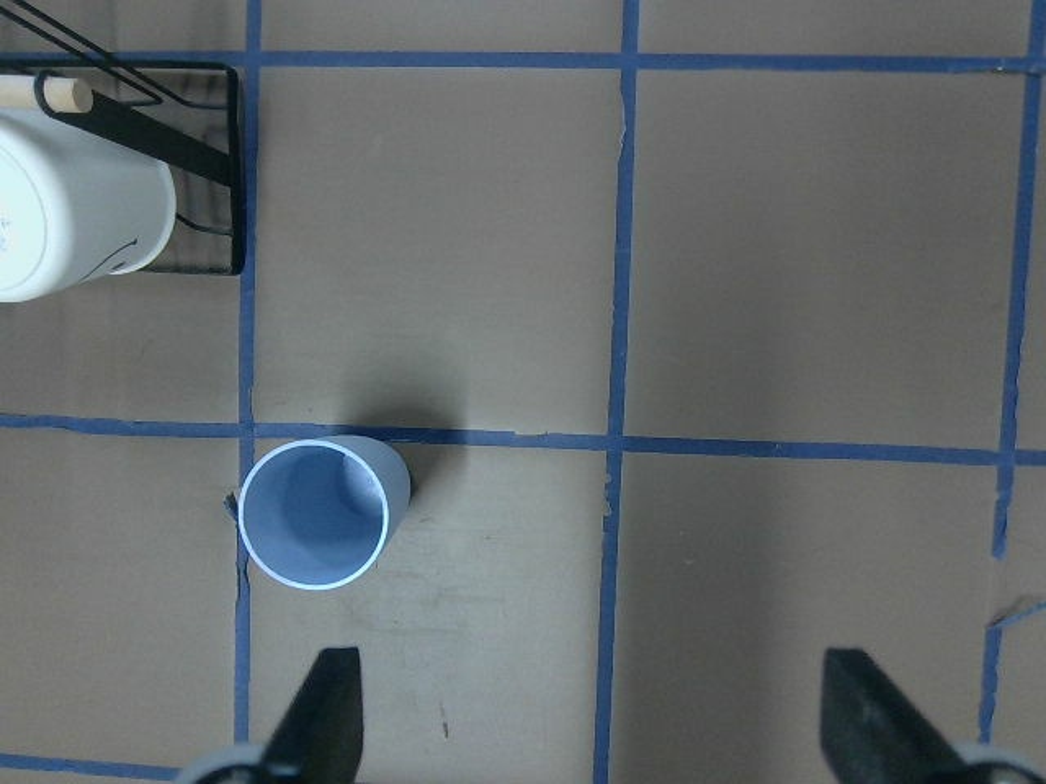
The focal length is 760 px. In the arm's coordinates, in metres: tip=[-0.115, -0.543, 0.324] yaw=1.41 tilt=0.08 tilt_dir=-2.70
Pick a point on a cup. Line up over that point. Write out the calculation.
Cup: pixel (324, 498)
Where the gripper would land: (571, 464)
Gap right in the picture ≈ -0.156 m
Gap up in the picture ≈ -0.019 m
Picture right, in the arm's axes = (cos(yaw), sin(yaw)) = (cos(1.41), sin(1.41)) = (0.160, 0.987)
Picture up, in the arm's axes = (-sin(yaw), cos(yaw)) = (-0.987, 0.160)
Move = gap right × picture right + gap up × picture up = -0.156 × (0.160, 0.987) + (-0.019) × (-0.987, 0.160) = (-0.006, -0.157) m
New position = tip + move = (-0.115, -0.543) + (-0.006, -0.157) = (-0.121, -0.700) m
Distance to move = √((-0.006)² + (-0.157)²) = 0.157 m
Lined up before the move (within 0.02 m)? 0.157 ≥ 0.02, so no
